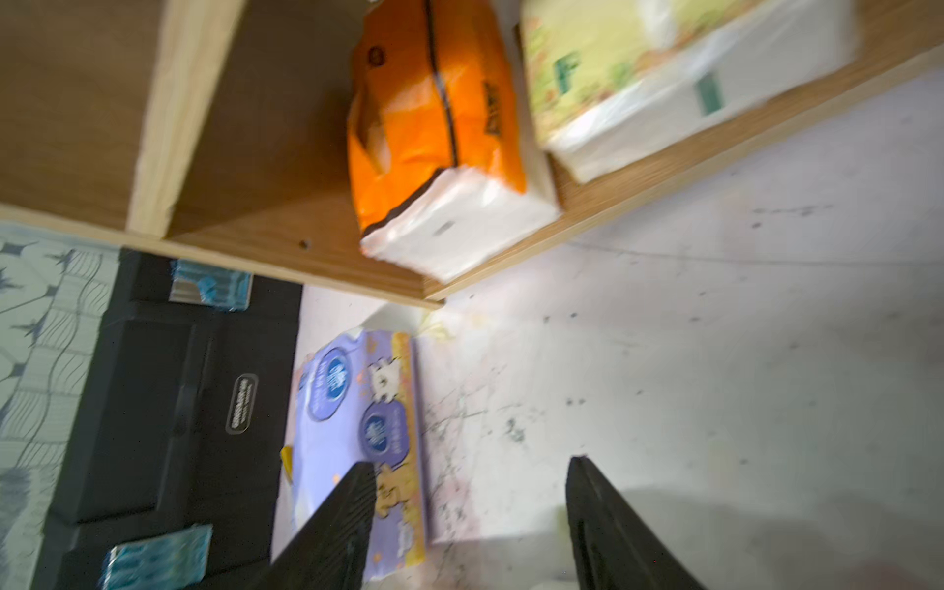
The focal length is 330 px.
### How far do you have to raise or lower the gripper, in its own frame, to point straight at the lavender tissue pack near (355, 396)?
The TCP, moving up or down in the gripper frame to center on the lavender tissue pack near (355, 396), needs to go 6.5 cm down.

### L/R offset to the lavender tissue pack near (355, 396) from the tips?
Centering the tool tip on the lavender tissue pack calls for a sideways translation of 7.3 cm to the left.

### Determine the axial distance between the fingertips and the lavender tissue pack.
Counting only the direction the gripper points, the lavender tissue pack is ahead of the jaw tips by 9.8 cm.

